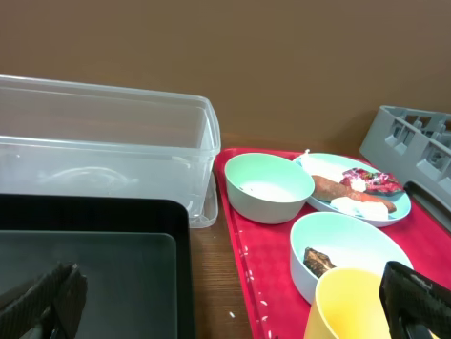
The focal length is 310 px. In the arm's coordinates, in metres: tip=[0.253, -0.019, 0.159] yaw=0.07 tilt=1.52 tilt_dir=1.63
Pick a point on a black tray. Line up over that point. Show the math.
Black tray: at (2, 235)
Going straight down, the gripper lands: below the picture
Error right in the picture ≈ -0.207 m
Error up in the picture ≈ 0.167 m
Picture right, in the arm's axes = (cos(yaw), sin(yaw)) = (cos(0.07), sin(0.07)) = (0.998, 0.070)
Picture up, in the arm's axes = (-sin(yaw), cos(yaw)) = (-0.070, 0.998)
Move = error right · picture right + error up · picture up = -0.207 · (0.998, 0.070) + 0.167 · (-0.070, 0.998) = (-0.218, 0.152) m
Target = tip + move = (0.253, -0.019) + (-0.218, 0.152) = (0.035, 0.133) m
Length of the move = √((-0.218)² + 0.152²) = 0.266 m
Lined up already (within 0.02 m)? 0.266 ≥ 0.02, so no
